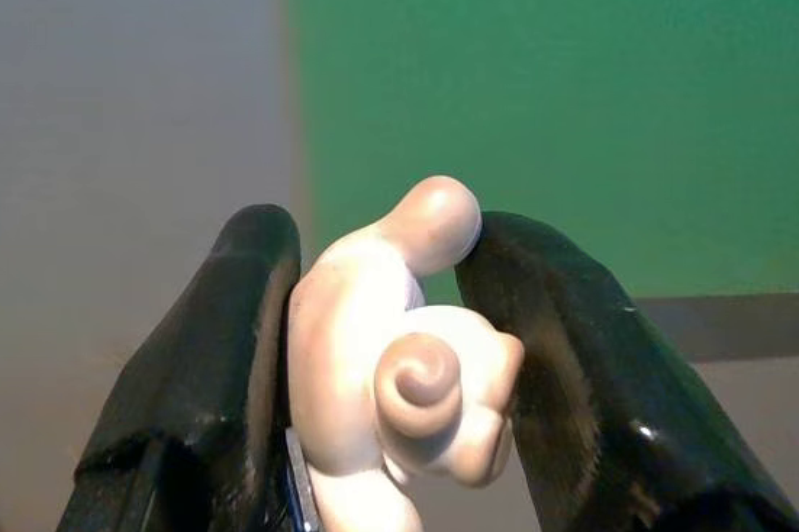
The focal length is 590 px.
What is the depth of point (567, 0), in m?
0.265
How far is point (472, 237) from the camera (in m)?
0.087
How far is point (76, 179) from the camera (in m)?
0.336
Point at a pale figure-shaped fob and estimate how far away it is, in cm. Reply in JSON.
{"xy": [400, 381], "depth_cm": 6.7}
